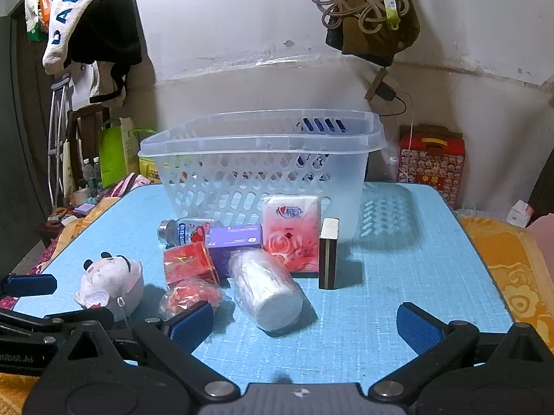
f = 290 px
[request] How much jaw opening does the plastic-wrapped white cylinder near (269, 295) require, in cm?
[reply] about 4.5 centimetres
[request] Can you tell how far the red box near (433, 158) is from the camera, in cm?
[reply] about 97.5 centimetres
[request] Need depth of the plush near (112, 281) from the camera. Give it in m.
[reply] about 0.202 metres
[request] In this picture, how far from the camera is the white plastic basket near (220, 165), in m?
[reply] about 0.282 metres
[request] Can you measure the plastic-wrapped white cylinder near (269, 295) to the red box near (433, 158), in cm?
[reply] about 97.6 centimetres
